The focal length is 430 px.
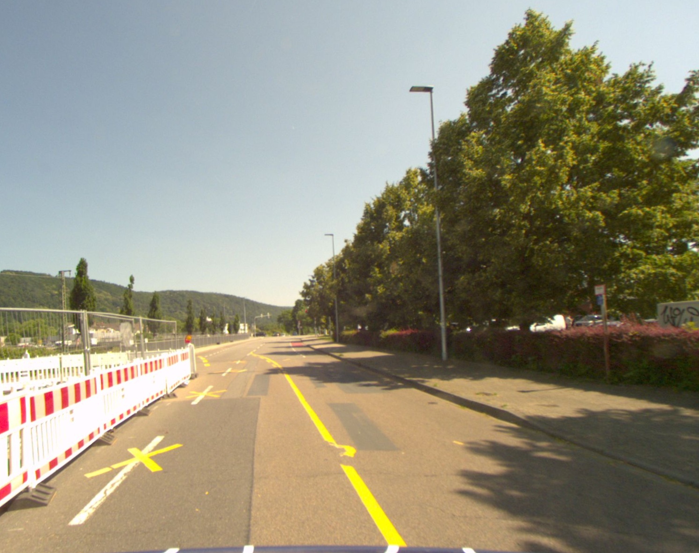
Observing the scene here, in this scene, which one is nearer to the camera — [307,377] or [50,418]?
[50,418]

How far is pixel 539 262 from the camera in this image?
13207 millimetres

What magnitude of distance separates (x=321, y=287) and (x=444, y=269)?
40.9m

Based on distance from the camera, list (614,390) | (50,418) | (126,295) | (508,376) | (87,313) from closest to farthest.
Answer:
(50,418) → (614,390) → (508,376) → (87,313) → (126,295)

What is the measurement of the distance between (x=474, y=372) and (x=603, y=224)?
4951 millimetres

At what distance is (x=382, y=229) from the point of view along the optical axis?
95.1ft

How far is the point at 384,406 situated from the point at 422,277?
9815mm

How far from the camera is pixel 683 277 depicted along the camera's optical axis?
12.8 m

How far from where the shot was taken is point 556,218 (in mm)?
14051

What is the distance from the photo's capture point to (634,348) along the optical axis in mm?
9488

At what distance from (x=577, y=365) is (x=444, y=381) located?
2976mm

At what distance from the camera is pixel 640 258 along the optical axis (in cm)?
1448

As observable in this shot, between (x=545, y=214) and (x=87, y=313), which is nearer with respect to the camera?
(x=545, y=214)

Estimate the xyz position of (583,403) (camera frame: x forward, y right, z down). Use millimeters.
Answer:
(8855, 4135, 2410)

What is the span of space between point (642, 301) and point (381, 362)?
8376mm

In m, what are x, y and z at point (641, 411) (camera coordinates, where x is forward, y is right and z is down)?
(8.12, 4.61, 2.29)

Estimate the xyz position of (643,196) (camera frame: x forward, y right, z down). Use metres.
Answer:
(12.67, 6.79, -1.77)

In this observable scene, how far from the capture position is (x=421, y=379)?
12.9m

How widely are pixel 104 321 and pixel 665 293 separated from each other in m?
14.4

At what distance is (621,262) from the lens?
14288 mm

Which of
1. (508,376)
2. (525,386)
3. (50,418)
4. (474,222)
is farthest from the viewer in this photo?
(474,222)

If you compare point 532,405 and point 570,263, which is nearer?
point 532,405

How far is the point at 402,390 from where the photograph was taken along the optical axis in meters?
11.5
